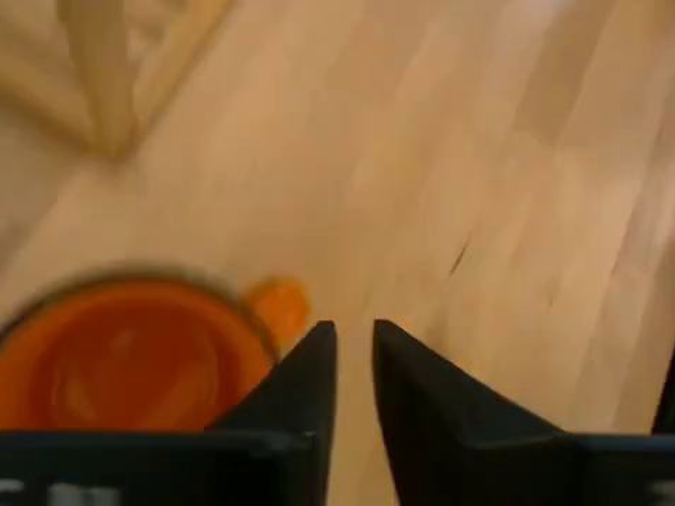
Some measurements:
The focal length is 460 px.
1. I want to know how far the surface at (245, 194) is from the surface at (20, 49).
13.8 cm
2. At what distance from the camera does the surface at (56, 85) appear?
23.1 cm
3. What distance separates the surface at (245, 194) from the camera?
27.0 cm
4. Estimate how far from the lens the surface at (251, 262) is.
26.7 cm
